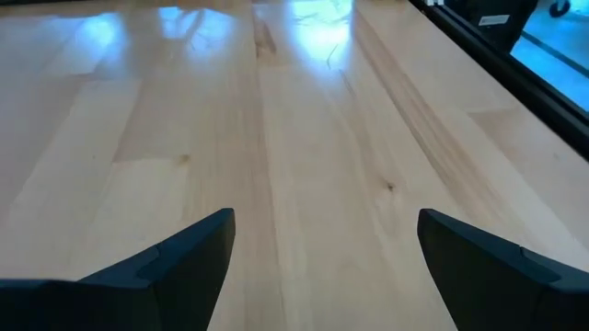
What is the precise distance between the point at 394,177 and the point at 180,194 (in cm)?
11.8

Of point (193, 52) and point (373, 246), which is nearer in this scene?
point (373, 246)

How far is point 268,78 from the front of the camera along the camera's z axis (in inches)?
9.36

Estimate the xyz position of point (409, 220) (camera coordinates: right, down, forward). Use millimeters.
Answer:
(56, 26, 148)

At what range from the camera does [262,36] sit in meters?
0.289

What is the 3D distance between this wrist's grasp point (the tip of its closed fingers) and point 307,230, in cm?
3.8

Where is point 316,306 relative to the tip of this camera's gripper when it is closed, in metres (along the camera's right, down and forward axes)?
(-0.002, 0.038, 0.012)

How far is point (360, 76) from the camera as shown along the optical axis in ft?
0.779

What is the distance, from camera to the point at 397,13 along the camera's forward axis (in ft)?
1.058

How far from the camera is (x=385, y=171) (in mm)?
170

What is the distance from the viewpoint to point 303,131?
0.194 m

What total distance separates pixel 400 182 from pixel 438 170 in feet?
0.083

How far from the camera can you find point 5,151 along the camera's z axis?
0.187m

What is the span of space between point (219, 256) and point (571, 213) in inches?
6.77

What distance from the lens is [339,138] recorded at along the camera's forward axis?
0.189m

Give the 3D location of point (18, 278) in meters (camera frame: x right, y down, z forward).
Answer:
(-0.124, 0.049, 0.132)

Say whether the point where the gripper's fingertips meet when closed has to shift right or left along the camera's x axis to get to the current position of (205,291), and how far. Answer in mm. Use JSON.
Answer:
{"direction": "left", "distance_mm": 35}

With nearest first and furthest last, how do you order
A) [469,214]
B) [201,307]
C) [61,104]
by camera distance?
[201,307]
[469,214]
[61,104]

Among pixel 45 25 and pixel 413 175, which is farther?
pixel 45 25

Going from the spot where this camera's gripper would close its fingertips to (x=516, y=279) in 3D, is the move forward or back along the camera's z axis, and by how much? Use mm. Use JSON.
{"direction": "back", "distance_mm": 46}

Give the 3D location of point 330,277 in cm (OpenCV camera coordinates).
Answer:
(1.5, 4.7, 13.0)

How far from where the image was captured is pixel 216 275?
0.089 m

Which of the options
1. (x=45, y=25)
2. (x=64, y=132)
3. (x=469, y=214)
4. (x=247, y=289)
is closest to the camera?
(x=247, y=289)

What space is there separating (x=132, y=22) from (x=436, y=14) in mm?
326

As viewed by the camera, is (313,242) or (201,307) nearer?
(201,307)

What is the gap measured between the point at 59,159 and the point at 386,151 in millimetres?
201

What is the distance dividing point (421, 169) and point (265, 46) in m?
0.184
